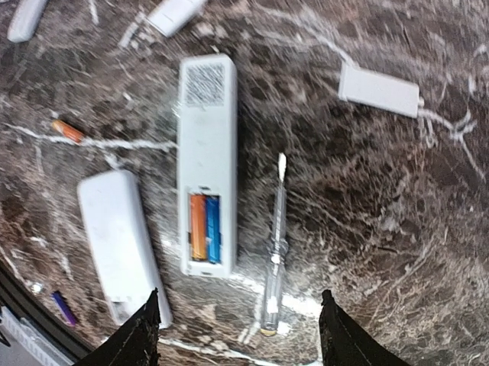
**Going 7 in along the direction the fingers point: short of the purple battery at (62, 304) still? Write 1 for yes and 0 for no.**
0

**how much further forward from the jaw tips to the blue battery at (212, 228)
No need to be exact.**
It's 0.08 m.

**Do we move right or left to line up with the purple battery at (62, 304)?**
The answer is left.

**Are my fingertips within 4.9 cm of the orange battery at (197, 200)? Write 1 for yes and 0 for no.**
0

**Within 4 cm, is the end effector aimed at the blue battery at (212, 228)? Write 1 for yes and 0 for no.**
1

